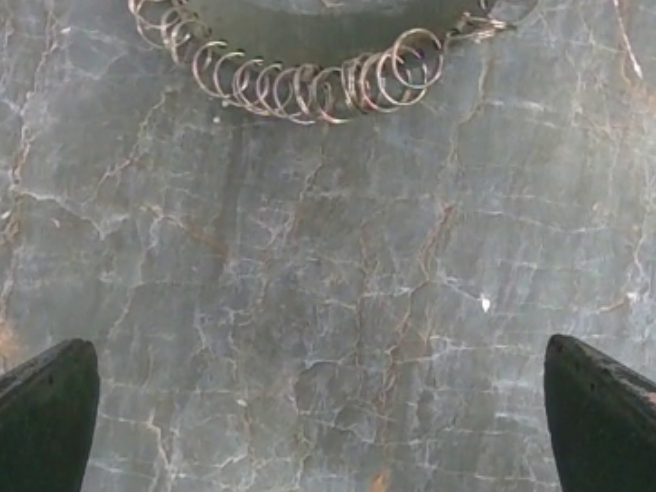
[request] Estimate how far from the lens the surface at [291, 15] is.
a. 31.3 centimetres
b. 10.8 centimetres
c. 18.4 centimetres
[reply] a
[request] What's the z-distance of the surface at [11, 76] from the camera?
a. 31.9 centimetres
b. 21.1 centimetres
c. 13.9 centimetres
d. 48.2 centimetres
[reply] a
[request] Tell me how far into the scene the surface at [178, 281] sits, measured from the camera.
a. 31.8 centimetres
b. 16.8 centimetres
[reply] a
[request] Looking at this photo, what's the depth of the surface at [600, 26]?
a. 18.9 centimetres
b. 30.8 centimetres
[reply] b
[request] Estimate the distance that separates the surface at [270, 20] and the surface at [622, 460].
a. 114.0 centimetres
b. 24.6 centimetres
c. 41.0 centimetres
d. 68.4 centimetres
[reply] b
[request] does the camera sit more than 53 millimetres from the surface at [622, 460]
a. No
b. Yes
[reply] b
